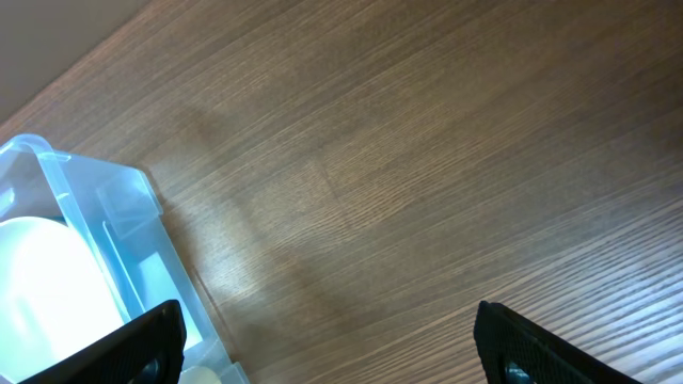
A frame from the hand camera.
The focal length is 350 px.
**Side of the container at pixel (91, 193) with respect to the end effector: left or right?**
I'd say left.

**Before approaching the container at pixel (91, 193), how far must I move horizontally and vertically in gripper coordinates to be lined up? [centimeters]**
Move the gripper 24.0 cm left and 6.9 cm down.

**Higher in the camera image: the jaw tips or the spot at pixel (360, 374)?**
In the camera image, the jaw tips appear higher than the spot at pixel (360, 374).

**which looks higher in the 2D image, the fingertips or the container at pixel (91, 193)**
The container at pixel (91, 193) is higher in the 2D image.

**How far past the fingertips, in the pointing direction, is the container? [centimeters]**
Around 22.7 cm to go.

